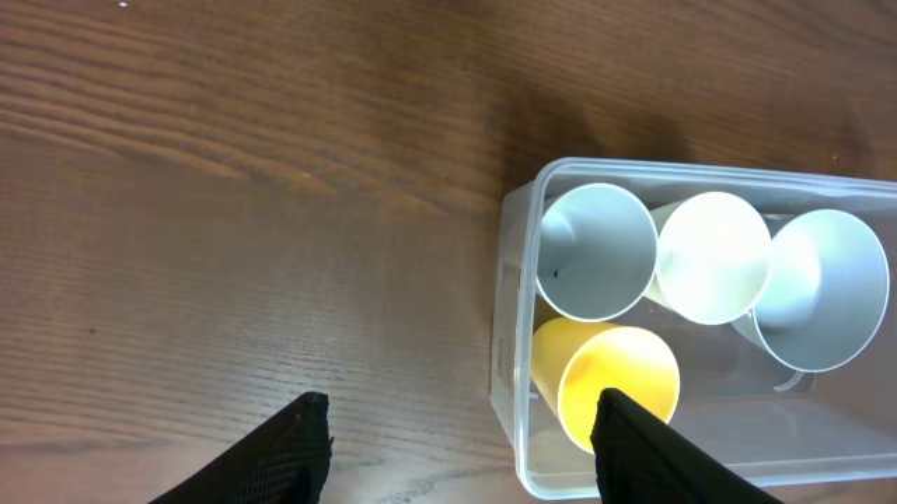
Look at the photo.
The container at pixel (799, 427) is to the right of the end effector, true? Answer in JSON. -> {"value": true}
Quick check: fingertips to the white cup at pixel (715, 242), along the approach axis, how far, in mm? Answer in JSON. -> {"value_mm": 185}
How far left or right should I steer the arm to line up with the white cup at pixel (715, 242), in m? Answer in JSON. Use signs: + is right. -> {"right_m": 0.163}
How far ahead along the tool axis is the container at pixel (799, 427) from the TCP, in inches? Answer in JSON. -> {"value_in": 7.9}
